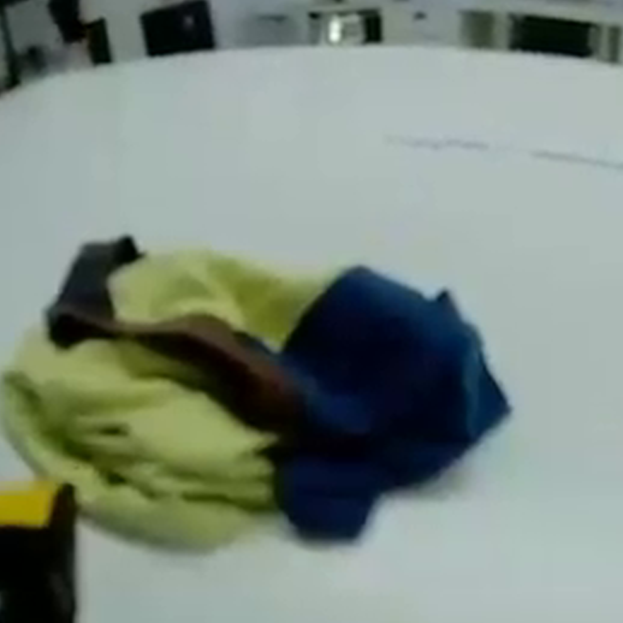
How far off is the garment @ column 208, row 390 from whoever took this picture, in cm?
21.4 centimetres from the camera.
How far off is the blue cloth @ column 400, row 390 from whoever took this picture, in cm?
21.0 centimetres from the camera.
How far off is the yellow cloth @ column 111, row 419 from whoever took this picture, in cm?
20.5 centimetres from the camera.
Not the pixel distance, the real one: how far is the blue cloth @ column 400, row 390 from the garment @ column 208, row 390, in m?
roughly 0.085 metres
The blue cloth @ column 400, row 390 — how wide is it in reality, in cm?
It's about 10.1 centimetres across.
